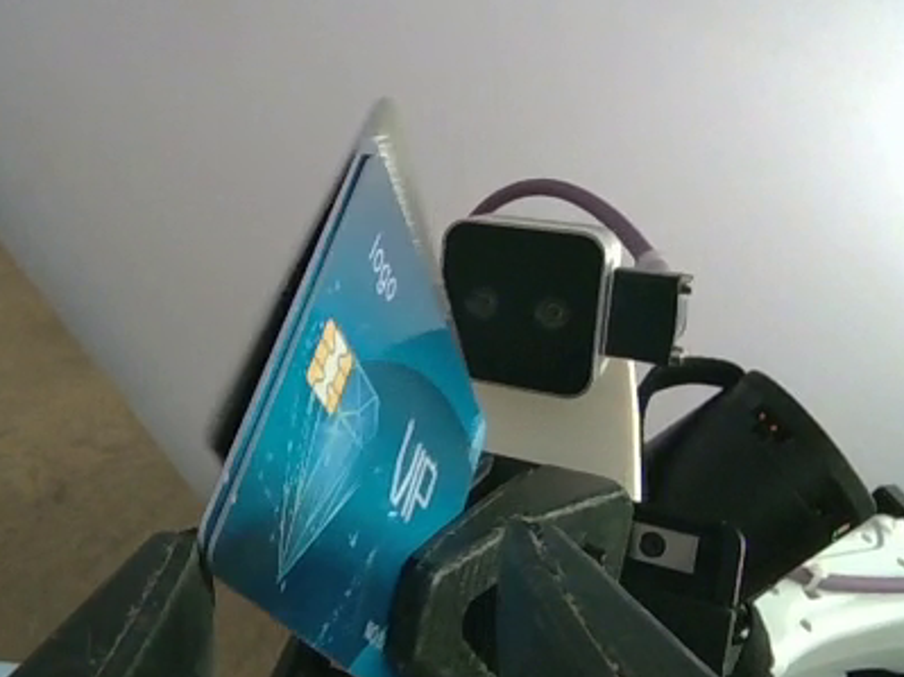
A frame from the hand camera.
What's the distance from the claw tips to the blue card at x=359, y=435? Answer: approx. 27 millimetres
